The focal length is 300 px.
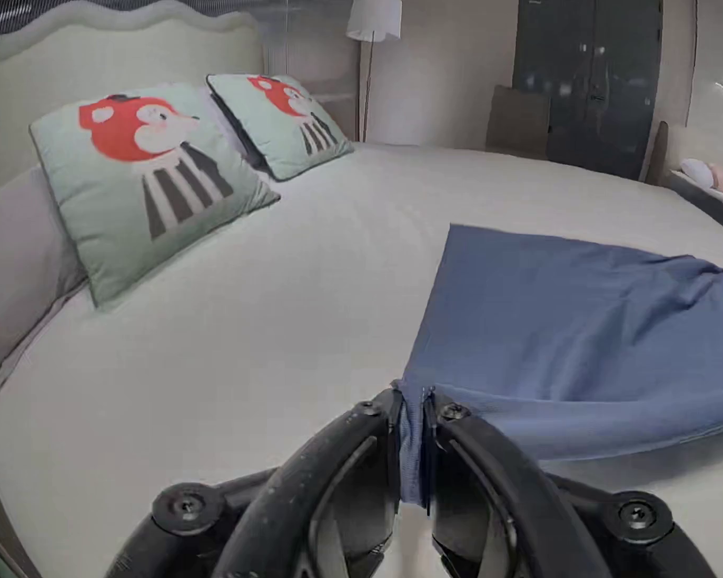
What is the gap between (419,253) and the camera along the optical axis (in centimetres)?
40.2

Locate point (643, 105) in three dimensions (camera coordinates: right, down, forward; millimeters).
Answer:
(2471, -1664, 1482)

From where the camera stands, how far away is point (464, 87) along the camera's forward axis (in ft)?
6.725

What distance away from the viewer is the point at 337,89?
6.520ft

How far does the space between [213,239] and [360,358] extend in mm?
360

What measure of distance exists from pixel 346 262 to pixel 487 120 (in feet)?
8.196

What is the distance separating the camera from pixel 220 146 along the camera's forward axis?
0.506 m

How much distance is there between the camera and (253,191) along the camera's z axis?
55.2 centimetres

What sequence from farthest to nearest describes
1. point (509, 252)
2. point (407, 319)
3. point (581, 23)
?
point (581, 23), point (509, 252), point (407, 319)

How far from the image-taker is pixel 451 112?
2.201 metres

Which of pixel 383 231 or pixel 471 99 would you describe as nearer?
pixel 383 231

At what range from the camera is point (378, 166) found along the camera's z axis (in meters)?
0.828

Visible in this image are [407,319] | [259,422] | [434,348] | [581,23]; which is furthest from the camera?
[581,23]

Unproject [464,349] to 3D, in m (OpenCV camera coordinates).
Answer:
(0.088, 0.054, 0.246)

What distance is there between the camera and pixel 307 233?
1.551 ft

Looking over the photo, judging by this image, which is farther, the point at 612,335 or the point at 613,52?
the point at 613,52

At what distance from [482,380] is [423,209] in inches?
15.31

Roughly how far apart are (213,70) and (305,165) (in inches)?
24.77

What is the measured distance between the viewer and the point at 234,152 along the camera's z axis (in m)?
0.537

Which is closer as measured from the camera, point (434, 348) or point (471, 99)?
point (434, 348)

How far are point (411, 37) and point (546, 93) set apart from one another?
1.284 metres

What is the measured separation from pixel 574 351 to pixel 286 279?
1.073 feet

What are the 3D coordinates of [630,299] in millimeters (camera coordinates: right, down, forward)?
(309, 19, 252)
